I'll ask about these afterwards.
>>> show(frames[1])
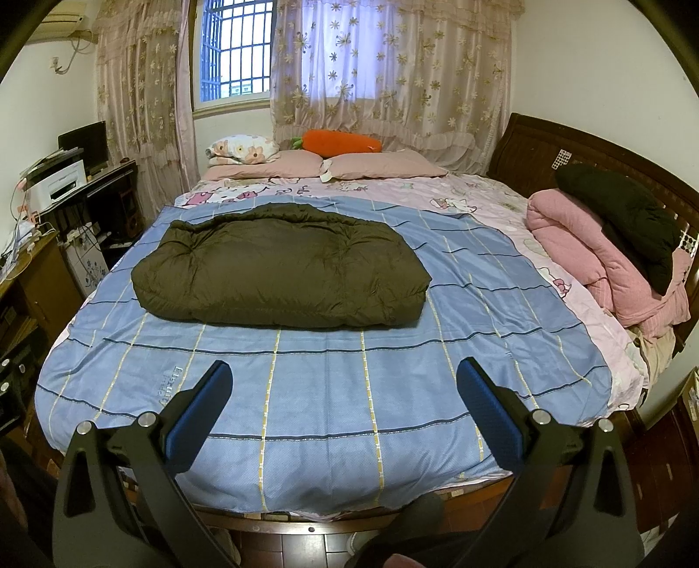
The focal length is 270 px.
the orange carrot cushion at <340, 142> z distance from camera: 147.7 centimeters
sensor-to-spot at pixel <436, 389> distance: 39.6 centimeters
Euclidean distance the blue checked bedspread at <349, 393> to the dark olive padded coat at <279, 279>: 22.4 centimeters
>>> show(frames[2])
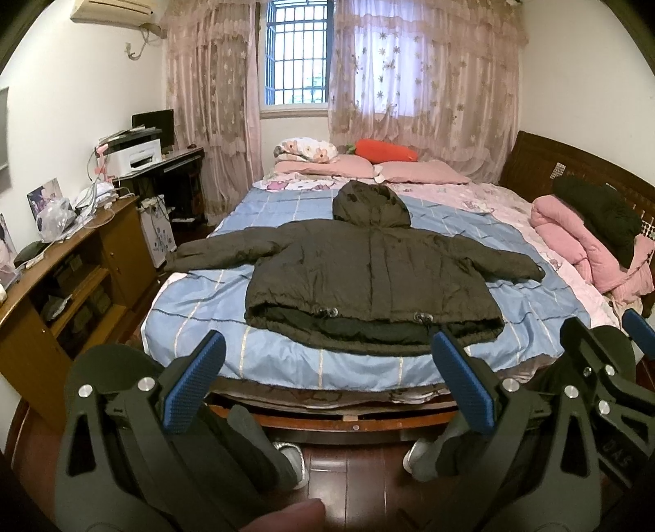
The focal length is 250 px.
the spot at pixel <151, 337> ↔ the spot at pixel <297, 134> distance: 182.7 centimeters
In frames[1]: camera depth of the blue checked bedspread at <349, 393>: 39.3 centimeters
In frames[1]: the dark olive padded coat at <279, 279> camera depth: 45.9 centimeters
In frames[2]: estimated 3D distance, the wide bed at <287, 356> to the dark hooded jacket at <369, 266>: 33.1 centimeters
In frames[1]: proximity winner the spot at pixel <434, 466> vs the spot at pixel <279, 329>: the spot at pixel <434, 466>
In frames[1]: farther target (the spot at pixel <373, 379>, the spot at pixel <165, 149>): the spot at pixel <165, 149>
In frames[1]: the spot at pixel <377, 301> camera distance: 48.1 centimeters
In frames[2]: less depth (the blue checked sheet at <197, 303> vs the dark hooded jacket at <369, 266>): the blue checked sheet
